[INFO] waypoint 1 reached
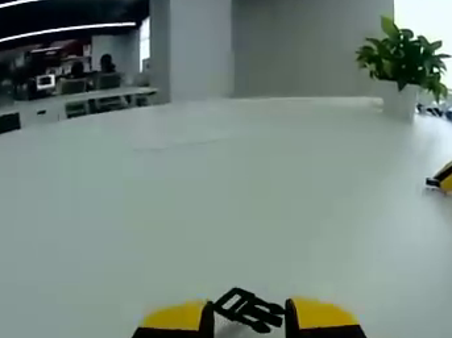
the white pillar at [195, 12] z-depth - 268.9 cm.
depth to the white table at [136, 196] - 28.8 cm.
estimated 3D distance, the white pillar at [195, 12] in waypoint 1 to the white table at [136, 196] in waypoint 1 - 297.2 cm.
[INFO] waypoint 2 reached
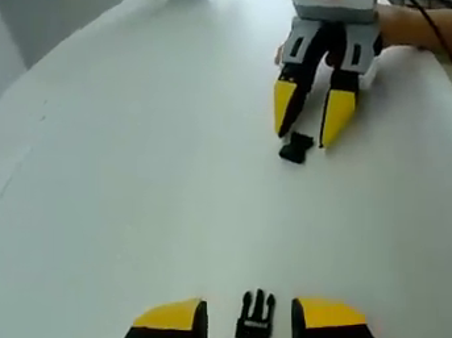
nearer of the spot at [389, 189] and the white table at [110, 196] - The spot at [389, 189].
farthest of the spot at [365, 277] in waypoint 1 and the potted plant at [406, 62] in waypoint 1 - The potted plant at [406, 62] in waypoint 1.
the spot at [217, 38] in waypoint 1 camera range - 291.9 cm.
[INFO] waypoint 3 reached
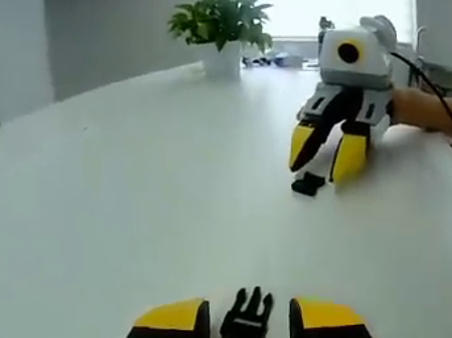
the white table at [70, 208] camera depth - 24.0 cm.
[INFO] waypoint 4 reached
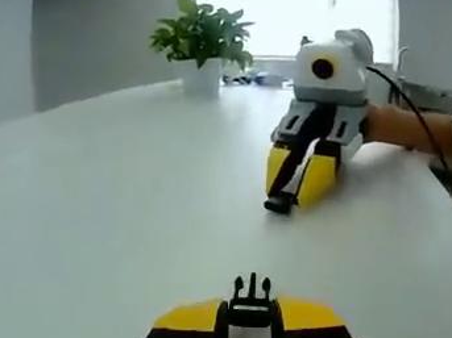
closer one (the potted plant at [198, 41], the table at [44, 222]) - The table.
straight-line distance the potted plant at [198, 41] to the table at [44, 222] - 80.9 cm.
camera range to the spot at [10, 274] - 15.7 cm.
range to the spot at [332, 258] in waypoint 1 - 18.5 cm.
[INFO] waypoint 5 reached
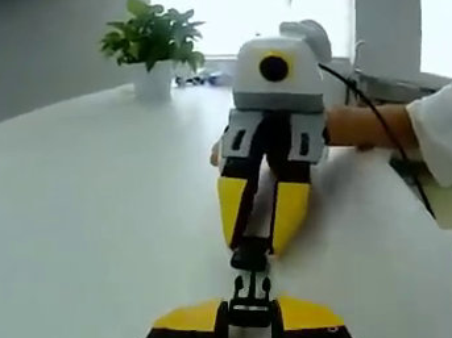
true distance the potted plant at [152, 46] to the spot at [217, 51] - 154.9 cm.
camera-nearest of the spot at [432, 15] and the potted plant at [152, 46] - The potted plant at [152, 46].
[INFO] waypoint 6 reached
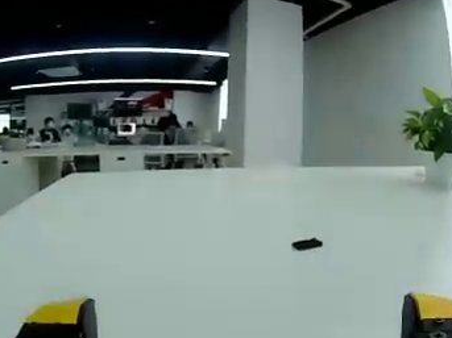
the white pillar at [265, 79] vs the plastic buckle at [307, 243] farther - The white pillar.
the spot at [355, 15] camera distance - 296.2 cm.
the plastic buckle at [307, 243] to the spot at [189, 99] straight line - 538.5 cm.
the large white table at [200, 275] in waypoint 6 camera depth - 29.9 cm.
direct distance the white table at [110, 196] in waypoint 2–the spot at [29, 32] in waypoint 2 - 384.3 cm.
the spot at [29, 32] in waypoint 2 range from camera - 261.7 cm.
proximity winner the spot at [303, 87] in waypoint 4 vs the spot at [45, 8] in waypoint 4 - The spot at [303, 87] in waypoint 4.
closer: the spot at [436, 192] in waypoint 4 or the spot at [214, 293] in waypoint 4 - The spot at [214, 293] in waypoint 4.
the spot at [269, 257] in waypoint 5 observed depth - 18.6 cm.
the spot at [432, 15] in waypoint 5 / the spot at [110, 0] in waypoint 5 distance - 299.3 cm.
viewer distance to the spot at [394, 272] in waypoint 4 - 15.7 cm.
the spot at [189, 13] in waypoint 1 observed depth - 265.7 cm.
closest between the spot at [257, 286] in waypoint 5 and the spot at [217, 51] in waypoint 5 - The spot at [257, 286] in waypoint 5.
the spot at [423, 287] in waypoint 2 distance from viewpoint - 13.3 cm.
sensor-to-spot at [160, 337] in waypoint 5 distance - 7.8 cm.
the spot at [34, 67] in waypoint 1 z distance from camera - 415.6 cm.
